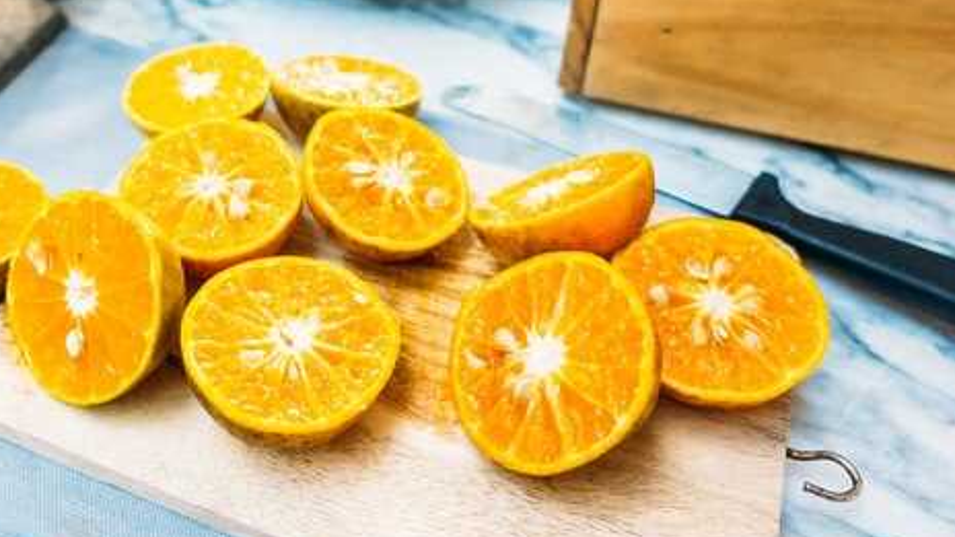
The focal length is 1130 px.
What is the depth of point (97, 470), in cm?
33.5
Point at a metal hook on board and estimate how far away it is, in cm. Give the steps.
Location: (838, 463)
Edge pixels: (787, 447), (859, 492)
Size in the image = √((859 - 787)² + (492 - 447)²) = 85 px
Real size ≈ 2.4 cm
Distance from the camera = focal length · real size / size in the image = 1130 · 2.4 / 85 = 31.9 cm
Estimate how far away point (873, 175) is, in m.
0.421
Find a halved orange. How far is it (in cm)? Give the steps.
Location: (552, 363)
Edge pixels: (509, 468), (595, 256)
Size in the image = √((595 - 509)² + (468 - 256)²) = 229 px
Real size ≈ 6.5 cm
Distance from the camera = focal length · real size / size in the image = 1130 · 6.5 / 229 = 32.1 cm
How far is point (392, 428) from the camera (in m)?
0.335
